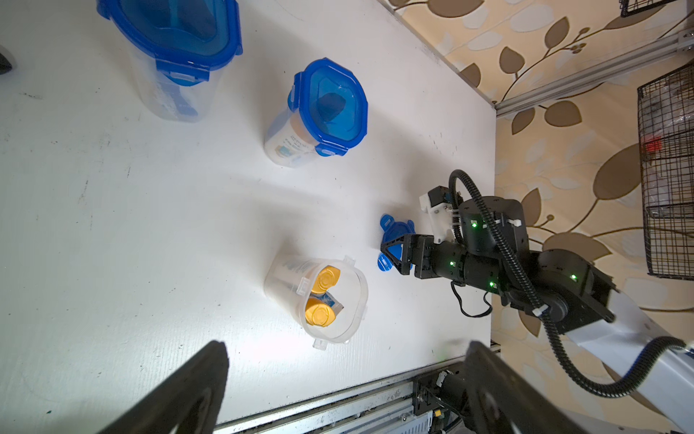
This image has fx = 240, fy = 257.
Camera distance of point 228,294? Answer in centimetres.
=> 31.2 cm.
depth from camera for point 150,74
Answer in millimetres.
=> 196 mm.
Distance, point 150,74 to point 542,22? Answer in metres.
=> 0.754 m.
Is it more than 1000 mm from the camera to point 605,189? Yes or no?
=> No.
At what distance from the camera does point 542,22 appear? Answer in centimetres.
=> 54.2 cm.
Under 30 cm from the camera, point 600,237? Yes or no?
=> No.
